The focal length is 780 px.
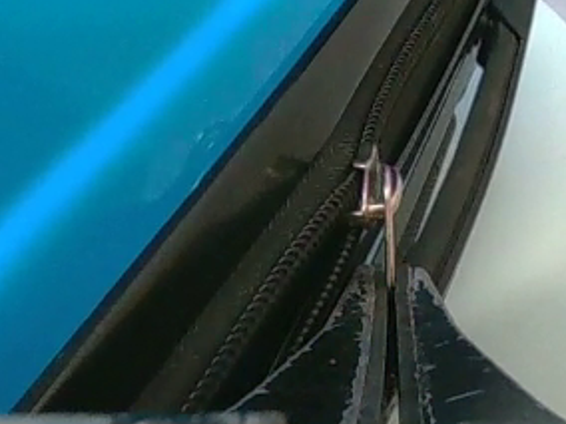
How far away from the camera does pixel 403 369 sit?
0.095 m

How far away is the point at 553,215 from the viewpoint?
11.55 inches

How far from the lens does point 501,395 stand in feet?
0.278

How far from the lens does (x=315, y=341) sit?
10.6 cm

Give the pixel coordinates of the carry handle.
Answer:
(481,102)

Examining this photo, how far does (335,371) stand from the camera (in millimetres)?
95

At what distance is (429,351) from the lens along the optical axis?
0.323 feet

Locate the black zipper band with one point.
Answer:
[276,291]

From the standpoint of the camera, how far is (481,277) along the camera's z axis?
27.7 centimetres
